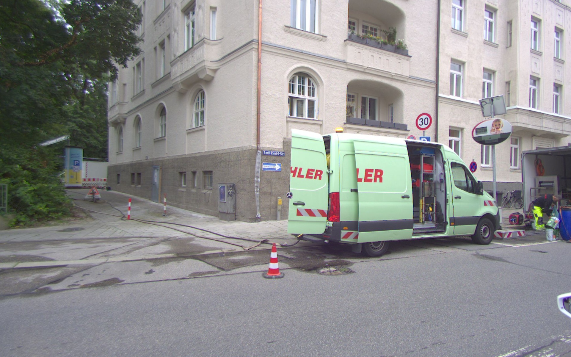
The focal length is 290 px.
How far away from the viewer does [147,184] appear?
19438 mm

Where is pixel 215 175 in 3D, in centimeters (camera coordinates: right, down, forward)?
(-316, -22, 1288)

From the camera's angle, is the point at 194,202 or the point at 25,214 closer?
the point at 25,214

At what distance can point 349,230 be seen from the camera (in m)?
6.07

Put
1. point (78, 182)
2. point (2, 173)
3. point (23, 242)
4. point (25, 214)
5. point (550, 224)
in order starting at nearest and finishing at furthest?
point (23, 242), point (550, 224), point (25, 214), point (2, 173), point (78, 182)

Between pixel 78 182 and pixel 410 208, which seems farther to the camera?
pixel 78 182

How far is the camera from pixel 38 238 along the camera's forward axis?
8.15 m

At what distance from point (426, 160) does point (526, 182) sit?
7080 millimetres

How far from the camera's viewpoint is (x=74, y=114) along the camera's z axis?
40.7 meters

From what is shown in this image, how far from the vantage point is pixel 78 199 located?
17984 millimetres

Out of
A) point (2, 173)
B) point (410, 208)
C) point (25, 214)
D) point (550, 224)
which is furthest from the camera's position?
point (2, 173)

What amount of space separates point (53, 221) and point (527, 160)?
18803 millimetres

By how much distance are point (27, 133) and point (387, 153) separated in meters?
15.3

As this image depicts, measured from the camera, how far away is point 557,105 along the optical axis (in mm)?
19899

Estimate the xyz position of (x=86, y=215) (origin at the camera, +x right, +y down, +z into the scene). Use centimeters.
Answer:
(-904, 149, 1319)

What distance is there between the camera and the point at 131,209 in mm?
14495

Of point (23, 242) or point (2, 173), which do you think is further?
point (2, 173)

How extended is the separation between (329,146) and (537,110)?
19731 millimetres

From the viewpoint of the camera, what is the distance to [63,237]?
8223 mm

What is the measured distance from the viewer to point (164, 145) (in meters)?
17.5

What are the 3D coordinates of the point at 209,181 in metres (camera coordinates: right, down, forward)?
(-3.71, 0.04, 13.86)

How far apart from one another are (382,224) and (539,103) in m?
19.8

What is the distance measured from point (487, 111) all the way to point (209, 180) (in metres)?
11.3
